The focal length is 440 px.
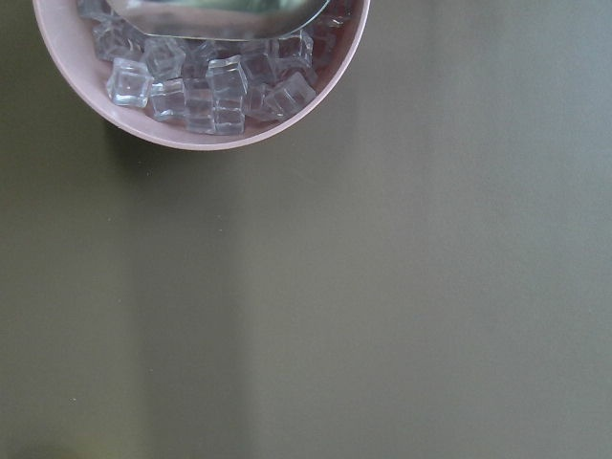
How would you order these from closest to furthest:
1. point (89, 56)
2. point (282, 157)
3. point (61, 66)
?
point (61, 66), point (89, 56), point (282, 157)

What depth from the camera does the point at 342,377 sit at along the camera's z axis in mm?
372

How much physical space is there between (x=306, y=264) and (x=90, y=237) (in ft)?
0.587

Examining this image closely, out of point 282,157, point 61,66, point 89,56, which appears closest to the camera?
point 61,66

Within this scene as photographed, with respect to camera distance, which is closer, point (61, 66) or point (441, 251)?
point (61, 66)

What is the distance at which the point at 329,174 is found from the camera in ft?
1.177

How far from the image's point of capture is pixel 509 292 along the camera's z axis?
36.7cm

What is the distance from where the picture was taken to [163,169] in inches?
14.13

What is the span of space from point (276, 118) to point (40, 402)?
12.30 inches

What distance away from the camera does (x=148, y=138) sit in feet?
0.865

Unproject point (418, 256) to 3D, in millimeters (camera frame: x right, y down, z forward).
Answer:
(92, 24, 364)

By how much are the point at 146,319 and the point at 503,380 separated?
0.304 meters

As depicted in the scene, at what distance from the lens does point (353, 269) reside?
0.365 metres

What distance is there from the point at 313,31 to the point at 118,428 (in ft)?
1.161

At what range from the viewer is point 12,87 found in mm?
354

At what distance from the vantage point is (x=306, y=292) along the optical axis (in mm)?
367

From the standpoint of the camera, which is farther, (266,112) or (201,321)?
(201,321)

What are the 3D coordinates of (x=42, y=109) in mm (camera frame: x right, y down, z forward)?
(-213, -96, 355)

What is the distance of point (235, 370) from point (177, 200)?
0.150 metres

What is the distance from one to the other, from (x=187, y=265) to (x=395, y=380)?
0.198m

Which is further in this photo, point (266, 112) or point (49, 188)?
point (49, 188)

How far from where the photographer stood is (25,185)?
1.180ft

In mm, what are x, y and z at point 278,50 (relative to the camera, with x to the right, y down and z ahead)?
(-19, -116, 288)
